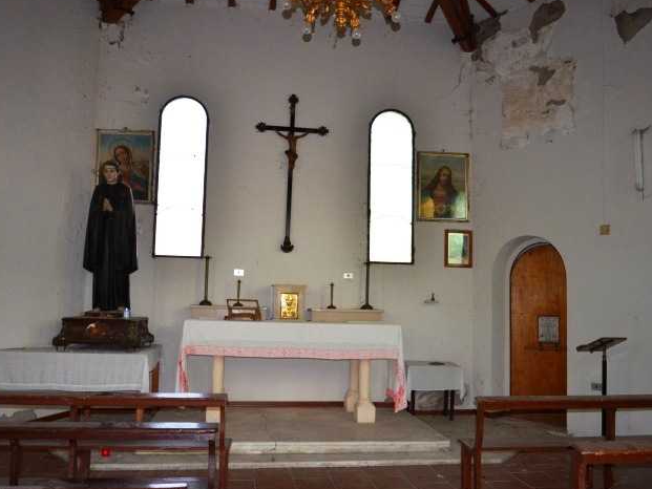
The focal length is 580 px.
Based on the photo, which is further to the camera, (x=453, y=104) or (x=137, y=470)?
(x=453, y=104)

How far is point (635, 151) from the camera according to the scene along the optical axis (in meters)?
6.34

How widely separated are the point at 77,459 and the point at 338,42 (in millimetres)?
6465

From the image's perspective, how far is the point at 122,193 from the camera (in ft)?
22.6

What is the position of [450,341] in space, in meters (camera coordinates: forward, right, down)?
(8.08, 1.75, 1.36)

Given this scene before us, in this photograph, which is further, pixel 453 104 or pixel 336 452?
pixel 453 104

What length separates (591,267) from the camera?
6676 mm

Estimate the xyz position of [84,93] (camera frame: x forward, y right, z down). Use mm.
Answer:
(7476, -3142, -1960)

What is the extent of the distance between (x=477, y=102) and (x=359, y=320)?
3.58 meters

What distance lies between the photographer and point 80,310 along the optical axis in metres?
7.36

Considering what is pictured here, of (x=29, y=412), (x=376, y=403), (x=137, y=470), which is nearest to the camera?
(x=137, y=470)

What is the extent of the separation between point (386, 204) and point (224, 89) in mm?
2789

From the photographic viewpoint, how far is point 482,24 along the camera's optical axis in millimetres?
8362

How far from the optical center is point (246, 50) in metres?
8.11

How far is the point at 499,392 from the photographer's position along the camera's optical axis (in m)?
7.82

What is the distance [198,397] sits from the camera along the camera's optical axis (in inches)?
151

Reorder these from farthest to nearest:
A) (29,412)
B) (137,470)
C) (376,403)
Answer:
(376,403), (29,412), (137,470)

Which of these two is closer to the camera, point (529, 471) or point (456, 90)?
point (529, 471)

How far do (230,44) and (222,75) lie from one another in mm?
463

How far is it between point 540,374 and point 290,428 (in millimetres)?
3584

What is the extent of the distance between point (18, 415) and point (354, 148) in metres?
5.33

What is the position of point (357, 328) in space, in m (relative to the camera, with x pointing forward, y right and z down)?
(6.24, 0.34, 0.91)

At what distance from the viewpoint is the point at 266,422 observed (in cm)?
642
